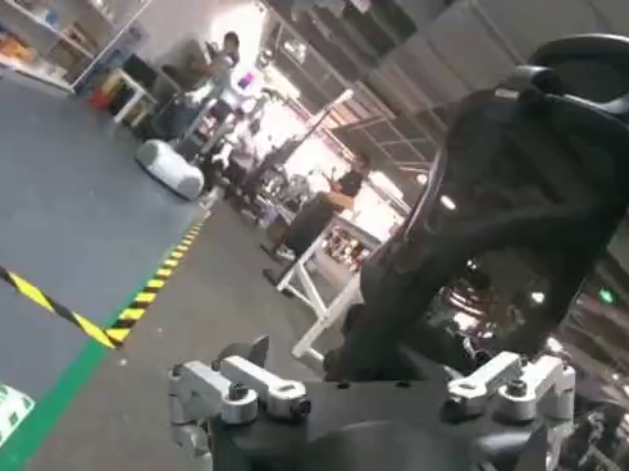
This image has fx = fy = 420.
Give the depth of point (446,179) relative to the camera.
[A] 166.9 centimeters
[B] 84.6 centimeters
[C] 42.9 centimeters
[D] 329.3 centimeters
B
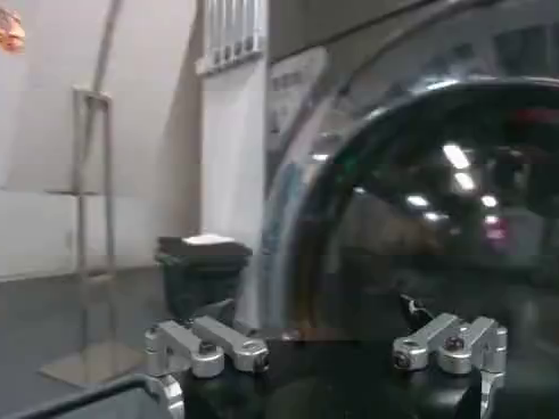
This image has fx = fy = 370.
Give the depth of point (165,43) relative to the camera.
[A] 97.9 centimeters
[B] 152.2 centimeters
B
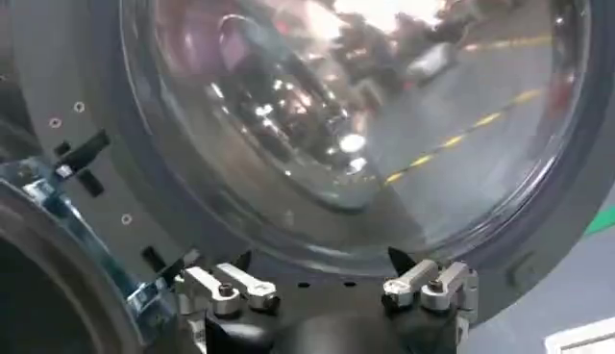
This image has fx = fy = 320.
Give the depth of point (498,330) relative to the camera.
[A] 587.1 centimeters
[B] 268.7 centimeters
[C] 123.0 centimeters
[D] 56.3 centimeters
D
